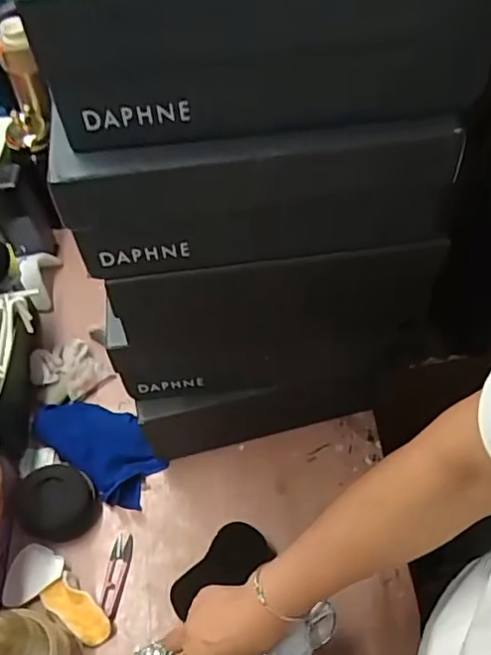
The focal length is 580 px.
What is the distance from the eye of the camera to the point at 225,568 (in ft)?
1.949

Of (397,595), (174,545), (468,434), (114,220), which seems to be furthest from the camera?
(174,545)

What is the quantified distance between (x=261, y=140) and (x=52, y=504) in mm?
451

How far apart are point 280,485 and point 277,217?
33.7 centimetres

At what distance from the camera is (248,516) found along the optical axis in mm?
662

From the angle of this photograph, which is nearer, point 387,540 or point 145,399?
point 387,540

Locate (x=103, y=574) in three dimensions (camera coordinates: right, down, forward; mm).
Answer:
(-165, 284, 617)

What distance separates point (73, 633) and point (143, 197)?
0.437 m

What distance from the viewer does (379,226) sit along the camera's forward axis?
526 millimetres

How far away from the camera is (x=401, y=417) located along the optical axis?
1166 mm

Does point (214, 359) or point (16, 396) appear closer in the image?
point (214, 359)

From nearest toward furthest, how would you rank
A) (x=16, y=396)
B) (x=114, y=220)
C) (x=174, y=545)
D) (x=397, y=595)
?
(x=114, y=220)
(x=397, y=595)
(x=174, y=545)
(x=16, y=396)

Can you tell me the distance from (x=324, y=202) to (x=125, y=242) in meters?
0.158

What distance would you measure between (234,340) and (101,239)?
174 mm

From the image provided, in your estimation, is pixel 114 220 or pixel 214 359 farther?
pixel 214 359

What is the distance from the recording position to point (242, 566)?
1.961 ft

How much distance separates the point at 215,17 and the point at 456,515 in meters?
0.353

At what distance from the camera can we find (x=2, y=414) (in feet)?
2.403

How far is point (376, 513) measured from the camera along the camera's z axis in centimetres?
40.5

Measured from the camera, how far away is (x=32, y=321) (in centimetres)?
77.7

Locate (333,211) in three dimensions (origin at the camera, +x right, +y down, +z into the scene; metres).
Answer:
(0.070, -0.081, 0.503)

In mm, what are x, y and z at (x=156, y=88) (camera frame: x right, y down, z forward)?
(-57, -143, 444)

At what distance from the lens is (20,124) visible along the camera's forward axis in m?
0.915
